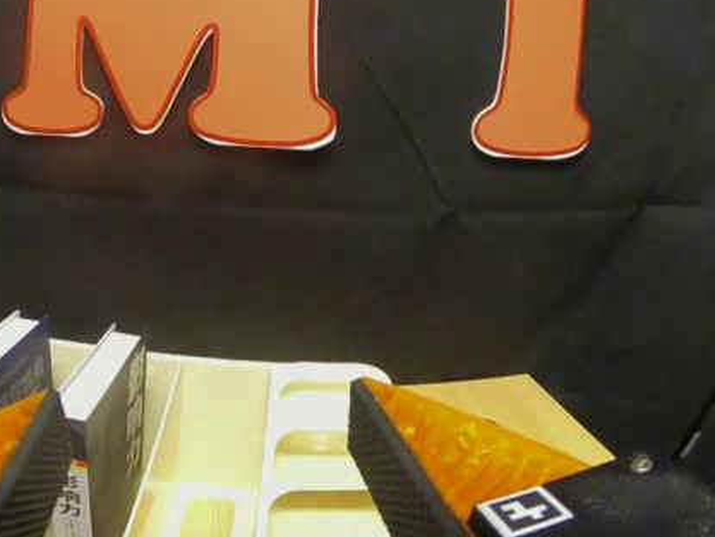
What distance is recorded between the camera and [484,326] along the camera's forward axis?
762 mm

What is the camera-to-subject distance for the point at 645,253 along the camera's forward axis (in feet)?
2.52

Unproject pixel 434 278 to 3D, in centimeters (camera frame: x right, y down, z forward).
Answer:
(10.0, 1.7, 70.0)

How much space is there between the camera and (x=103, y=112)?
20.58 inches

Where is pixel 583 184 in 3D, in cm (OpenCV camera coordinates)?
(30.5, -10.5, 67.7)

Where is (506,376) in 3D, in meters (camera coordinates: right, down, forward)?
(0.241, 0.197, 0.831)

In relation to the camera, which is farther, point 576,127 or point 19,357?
point 576,127

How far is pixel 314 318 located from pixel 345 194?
0.19 meters

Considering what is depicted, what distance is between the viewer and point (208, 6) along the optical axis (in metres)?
0.49

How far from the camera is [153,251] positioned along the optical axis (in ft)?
2.02

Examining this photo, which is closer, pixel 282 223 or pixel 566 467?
pixel 566 467

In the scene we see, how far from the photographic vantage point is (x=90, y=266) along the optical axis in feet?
2.01

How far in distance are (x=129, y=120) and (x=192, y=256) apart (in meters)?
0.20

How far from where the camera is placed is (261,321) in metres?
0.69

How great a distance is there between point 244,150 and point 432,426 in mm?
496

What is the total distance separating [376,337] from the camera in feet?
2.41

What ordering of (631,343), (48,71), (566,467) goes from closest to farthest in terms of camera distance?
(566,467), (48,71), (631,343)

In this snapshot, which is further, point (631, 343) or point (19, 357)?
point (631, 343)

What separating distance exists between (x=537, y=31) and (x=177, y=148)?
0.45m

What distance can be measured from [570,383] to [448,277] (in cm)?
36.6

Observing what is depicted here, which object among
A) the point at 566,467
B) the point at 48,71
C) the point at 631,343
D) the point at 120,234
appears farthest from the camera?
the point at 631,343

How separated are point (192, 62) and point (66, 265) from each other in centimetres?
32.6

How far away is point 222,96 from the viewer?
1.754 feet
